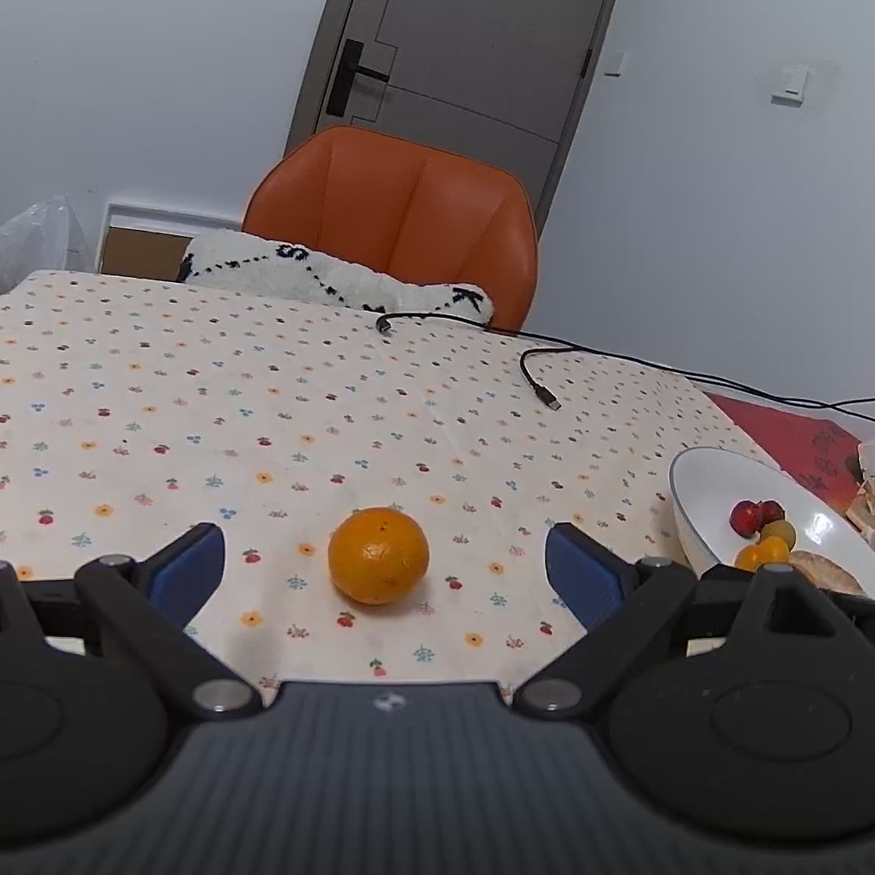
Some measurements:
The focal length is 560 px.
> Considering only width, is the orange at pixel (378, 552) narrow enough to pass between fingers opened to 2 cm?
No
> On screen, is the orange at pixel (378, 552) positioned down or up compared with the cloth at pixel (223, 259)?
Down
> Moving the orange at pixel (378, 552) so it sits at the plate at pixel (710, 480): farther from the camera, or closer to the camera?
Farther
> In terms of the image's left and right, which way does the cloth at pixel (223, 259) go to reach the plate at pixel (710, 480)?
Right
